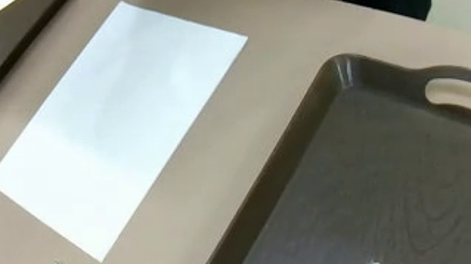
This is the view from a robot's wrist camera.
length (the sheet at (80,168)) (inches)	12
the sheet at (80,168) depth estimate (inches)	23
